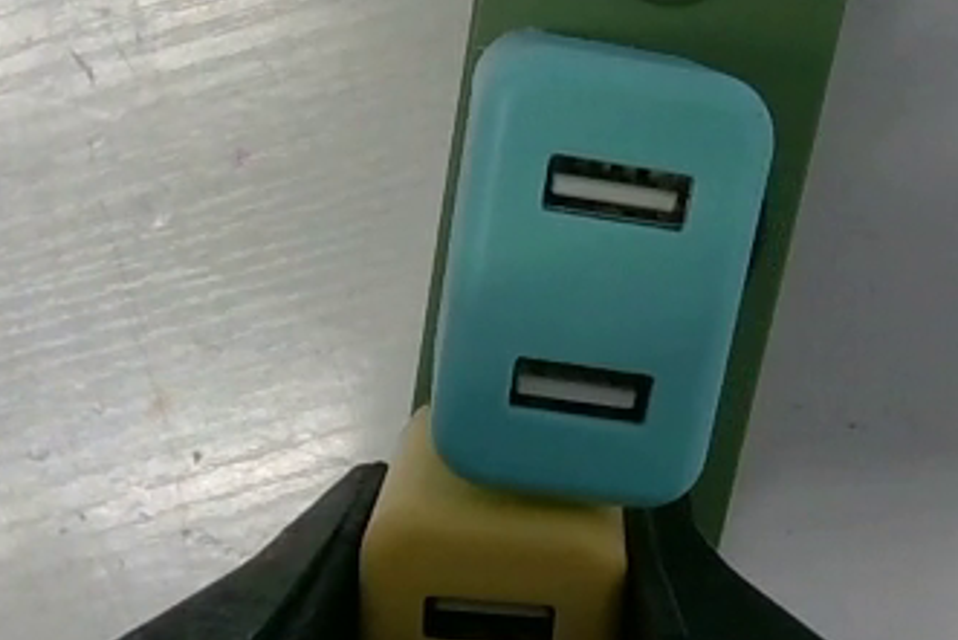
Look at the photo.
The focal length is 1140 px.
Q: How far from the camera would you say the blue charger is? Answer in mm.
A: around 98 mm
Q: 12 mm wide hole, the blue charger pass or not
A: no
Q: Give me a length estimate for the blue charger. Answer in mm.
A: around 41 mm
